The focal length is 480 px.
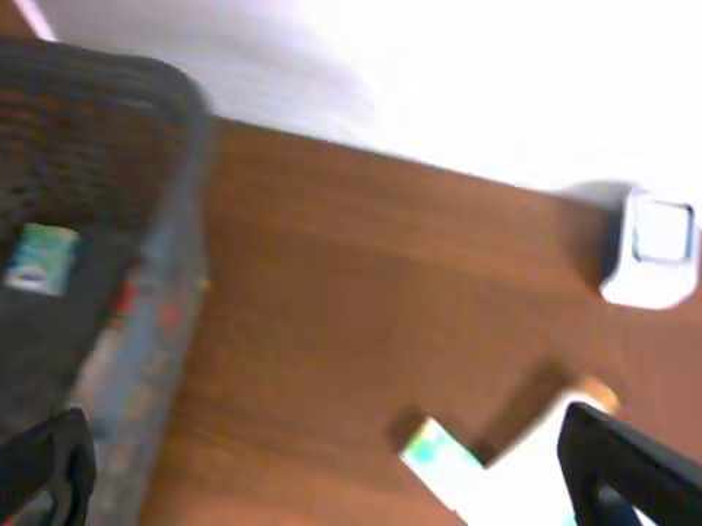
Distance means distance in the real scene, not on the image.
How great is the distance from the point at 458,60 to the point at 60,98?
38.9 cm

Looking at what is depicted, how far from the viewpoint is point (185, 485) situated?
48.9 centimetres

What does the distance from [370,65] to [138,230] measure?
33.2 centimetres

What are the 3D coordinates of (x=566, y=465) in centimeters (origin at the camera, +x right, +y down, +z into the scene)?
(4.2, 4.0, 9.4)

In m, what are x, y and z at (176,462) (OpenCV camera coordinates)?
(-0.187, 0.214, 0.497)

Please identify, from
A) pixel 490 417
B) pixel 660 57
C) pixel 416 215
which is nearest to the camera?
pixel 660 57

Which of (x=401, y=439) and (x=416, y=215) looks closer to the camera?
(x=401, y=439)

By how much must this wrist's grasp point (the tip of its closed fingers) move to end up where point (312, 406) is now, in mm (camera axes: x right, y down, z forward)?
(-39, 129, 441)

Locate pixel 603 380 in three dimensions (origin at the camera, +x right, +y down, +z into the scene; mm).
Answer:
(304, 142, 583)

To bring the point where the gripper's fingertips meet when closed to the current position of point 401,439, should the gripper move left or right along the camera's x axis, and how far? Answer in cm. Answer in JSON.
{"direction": "right", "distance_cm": 6.1}

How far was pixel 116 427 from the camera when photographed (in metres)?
0.280

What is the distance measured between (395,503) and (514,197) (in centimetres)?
42.9

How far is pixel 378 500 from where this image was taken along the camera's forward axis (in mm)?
504

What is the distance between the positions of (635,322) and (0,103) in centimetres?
73.3

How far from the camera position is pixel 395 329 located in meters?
0.583

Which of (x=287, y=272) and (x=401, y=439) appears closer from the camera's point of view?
(x=401, y=439)

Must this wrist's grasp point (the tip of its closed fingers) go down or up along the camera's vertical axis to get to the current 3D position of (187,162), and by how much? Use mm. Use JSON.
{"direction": "up", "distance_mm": 103}

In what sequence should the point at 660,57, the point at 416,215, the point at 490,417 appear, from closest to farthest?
the point at 660,57, the point at 490,417, the point at 416,215

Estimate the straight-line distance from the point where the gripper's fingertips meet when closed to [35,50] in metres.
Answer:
0.394

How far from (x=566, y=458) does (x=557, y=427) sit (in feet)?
1.633

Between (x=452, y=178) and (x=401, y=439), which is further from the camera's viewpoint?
(x=452, y=178)

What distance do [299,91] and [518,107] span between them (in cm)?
26.8

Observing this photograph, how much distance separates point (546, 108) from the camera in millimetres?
550

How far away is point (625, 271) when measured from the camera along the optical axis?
22.69 inches

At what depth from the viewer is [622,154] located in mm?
589

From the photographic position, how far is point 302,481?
50.4cm

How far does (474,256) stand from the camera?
0.635 metres
